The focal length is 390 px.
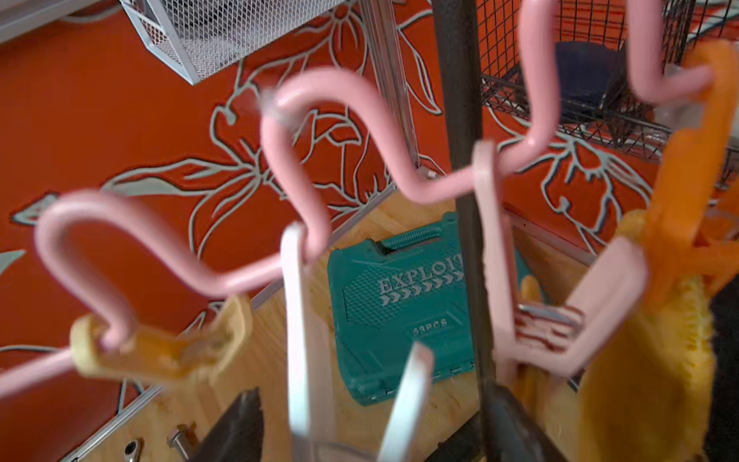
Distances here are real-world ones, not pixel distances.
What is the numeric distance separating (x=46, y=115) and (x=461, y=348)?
1.579ft

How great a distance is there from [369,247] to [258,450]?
45.9cm

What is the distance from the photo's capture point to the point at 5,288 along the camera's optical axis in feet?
1.425

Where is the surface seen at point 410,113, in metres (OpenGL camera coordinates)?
(0.071, 0.193, -0.661)

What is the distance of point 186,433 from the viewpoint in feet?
1.636

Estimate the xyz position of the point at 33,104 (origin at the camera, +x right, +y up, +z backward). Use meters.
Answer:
(-0.330, 0.117, -0.374)

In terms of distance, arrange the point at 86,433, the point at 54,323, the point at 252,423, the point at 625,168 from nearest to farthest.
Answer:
the point at 252,423, the point at 625,168, the point at 54,323, the point at 86,433

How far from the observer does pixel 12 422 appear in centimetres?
50.7

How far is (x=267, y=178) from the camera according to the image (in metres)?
0.580

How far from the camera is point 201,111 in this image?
1.563 feet

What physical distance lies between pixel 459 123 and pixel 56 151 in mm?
443

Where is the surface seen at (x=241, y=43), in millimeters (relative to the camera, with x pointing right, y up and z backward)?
(-111, 151, -322)

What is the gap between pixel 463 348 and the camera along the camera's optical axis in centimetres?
43.0

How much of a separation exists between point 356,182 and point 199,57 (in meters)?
0.414

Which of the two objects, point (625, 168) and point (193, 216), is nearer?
point (625, 168)

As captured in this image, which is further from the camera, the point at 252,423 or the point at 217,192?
the point at 217,192

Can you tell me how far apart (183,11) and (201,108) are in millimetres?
205

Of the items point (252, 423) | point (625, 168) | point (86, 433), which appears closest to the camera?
point (252, 423)

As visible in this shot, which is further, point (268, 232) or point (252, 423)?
point (268, 232)

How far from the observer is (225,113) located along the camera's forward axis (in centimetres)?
49.6

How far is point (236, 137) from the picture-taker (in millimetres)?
520

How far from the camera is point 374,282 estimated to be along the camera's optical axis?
1.658 feet

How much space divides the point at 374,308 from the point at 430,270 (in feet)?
0.269
